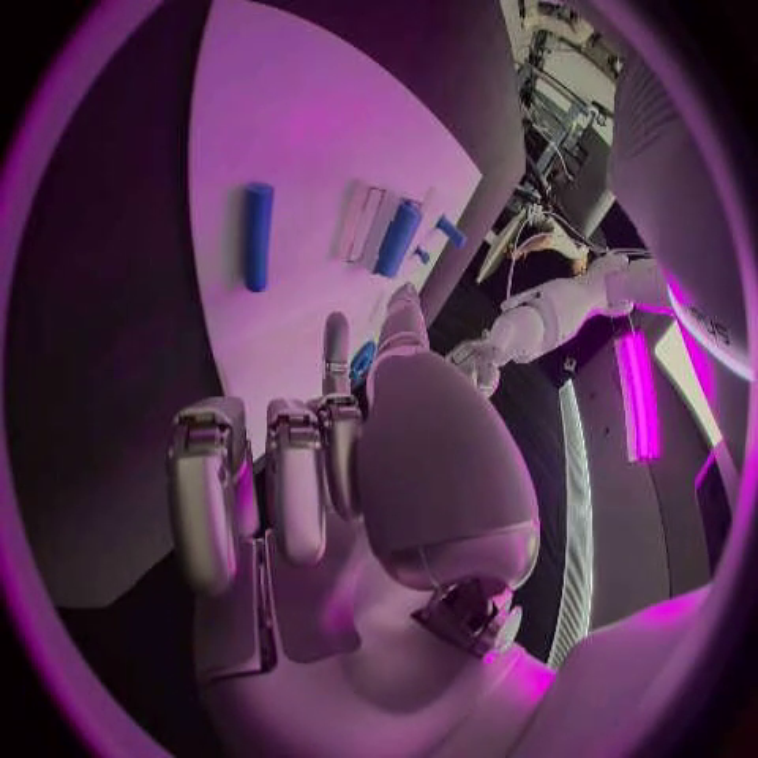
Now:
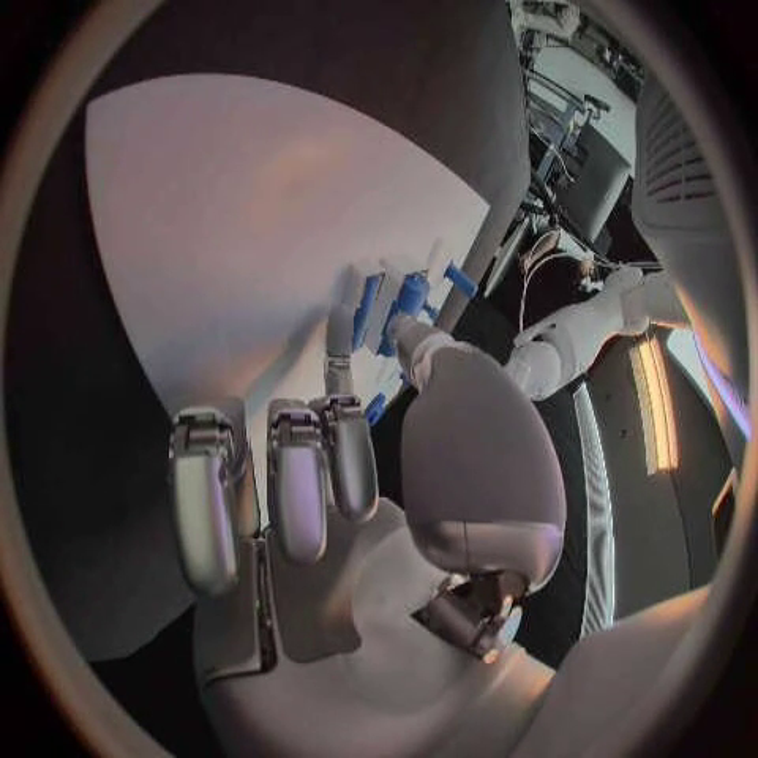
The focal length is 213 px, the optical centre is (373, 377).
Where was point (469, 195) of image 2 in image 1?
[463, 158]
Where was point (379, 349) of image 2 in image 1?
[377, 267]
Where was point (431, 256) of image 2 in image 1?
[425, 201]
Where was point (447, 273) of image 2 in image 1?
[440, 225]
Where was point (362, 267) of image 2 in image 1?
[365, 181]
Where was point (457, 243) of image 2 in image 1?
[451, 199]
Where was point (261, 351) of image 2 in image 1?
[279, 226]
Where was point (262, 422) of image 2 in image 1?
[266, 309]
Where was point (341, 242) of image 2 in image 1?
[353, 155]
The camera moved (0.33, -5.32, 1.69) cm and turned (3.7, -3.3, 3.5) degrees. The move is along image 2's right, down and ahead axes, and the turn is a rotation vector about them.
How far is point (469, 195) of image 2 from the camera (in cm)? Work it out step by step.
In image 1: (463, 158)
Lens distortion: too large to triangulate
Depth ~ 18.8 cm
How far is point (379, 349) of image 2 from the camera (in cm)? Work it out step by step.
In image 1: (377, 267)
Lens distortion: too large to triangulate
Depth ~ 18.2 cm
